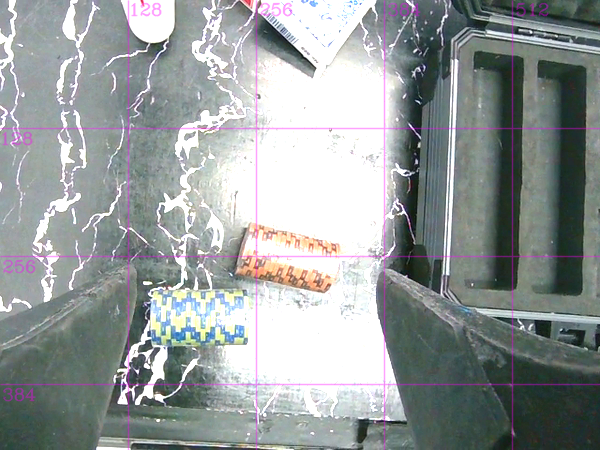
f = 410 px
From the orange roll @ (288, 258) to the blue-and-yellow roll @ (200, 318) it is 0.072 metres.
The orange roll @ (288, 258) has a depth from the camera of 0.280 metres.
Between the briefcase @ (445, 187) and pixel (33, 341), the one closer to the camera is pixel (33, 341).
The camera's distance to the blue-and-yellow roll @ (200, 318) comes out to 0.264 metres.
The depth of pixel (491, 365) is 0.080 metres.
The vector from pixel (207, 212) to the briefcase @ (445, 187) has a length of 0.175 metres.
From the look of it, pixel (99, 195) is 0.291 metres from the camera.
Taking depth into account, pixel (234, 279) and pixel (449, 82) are 0.214 metres apart.
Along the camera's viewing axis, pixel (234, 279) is 0.310 metres out.
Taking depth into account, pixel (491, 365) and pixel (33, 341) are 0.091 metres apart.
